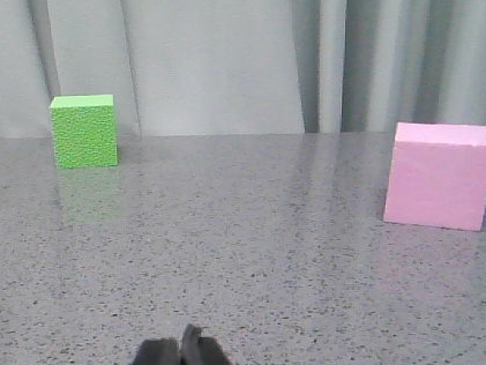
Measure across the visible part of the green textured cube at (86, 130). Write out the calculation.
Real span ≈ 6.0 cm
Opposite edges: (53, 132), (116, 129)
Span in the image = √((116 - 53)² + (132 - 129)²) = 63 px
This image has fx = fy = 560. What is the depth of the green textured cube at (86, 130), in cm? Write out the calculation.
Depth = focal length × real span / span in the image = 560 × 6.0 / 63 = 53.3 cm
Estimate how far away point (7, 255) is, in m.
0.38
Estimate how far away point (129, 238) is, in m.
0.40
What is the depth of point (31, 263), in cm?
36.3
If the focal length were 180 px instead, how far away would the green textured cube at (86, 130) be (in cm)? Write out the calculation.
Depth = focal length × real span / span in the image = 180 × 6.0 / 63 = 17.1 cm
